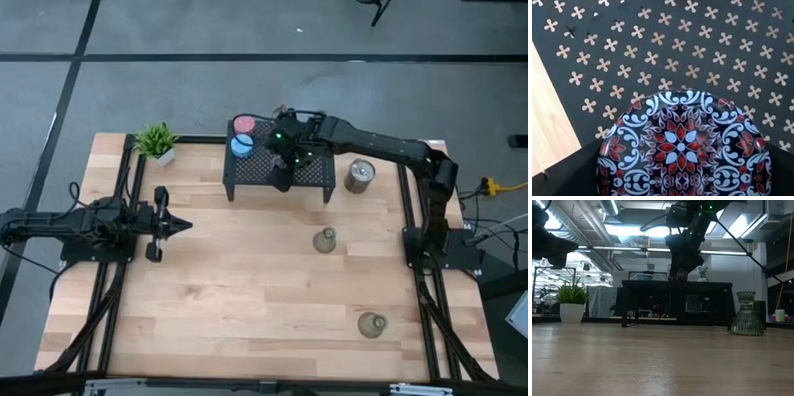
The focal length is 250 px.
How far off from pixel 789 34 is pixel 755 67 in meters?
0.026

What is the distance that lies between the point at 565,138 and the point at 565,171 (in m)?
0.203

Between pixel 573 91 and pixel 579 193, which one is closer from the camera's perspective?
pixel 579 193

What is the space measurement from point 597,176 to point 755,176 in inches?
2.12

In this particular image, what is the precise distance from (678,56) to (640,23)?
2.7 cm

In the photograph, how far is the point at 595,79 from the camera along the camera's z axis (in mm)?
132

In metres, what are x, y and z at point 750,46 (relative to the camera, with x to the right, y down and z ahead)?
(0.045, -0.027, 0.135)

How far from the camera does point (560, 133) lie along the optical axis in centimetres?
26.2

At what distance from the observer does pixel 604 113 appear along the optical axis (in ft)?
0.426

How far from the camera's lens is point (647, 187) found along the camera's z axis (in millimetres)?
82

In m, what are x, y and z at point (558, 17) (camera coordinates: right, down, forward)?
(-0.056, -0.043, 0.136)

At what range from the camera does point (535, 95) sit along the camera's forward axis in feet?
0.877

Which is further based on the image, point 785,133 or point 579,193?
point 785,133

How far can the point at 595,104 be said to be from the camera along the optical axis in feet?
0.428

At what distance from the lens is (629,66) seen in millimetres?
133

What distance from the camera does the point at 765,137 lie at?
0.424 ft

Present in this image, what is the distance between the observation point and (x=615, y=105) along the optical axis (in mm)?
130

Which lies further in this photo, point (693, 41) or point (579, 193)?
point (693, 41)

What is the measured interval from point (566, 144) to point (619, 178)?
199 millimetres

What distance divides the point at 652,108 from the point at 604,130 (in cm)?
5.3

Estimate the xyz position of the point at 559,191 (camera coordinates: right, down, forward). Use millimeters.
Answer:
(-27, 24, 64)
